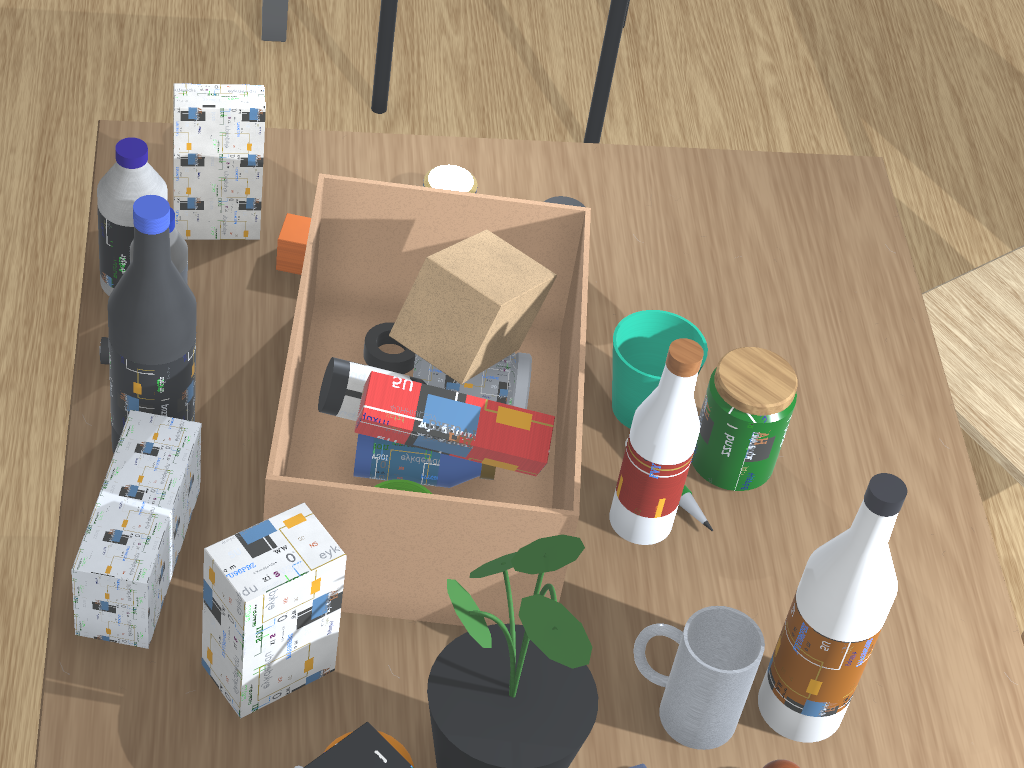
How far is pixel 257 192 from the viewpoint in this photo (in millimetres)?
2061

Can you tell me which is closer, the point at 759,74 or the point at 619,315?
the point at 619,315

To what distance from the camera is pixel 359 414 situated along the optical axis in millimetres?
1809

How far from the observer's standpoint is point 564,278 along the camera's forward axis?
201.4 centimetres

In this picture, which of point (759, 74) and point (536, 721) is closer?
point (536, 721)

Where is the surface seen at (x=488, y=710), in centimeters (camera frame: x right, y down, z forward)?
(-1.8, 25.7, 160.8)

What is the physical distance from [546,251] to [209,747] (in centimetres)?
59.3

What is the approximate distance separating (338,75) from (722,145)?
27.53 inches

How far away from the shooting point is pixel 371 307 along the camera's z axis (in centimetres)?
205.8

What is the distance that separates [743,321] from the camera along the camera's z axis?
6.946ft

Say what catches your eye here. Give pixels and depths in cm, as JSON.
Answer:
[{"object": "mug", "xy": [698, 687], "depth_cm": 169.5}, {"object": "box", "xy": [472, 305], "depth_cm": 180.9}]

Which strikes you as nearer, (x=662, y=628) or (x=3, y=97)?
(x=662, y=628)

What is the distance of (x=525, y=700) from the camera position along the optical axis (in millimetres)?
1619

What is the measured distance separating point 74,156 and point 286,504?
74.13 inches

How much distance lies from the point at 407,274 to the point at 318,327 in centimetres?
10.4

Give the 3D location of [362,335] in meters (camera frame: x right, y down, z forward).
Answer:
(-0.148, -0.048, 2.033)

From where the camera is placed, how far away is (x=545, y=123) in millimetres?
3646

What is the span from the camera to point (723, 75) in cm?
380.3
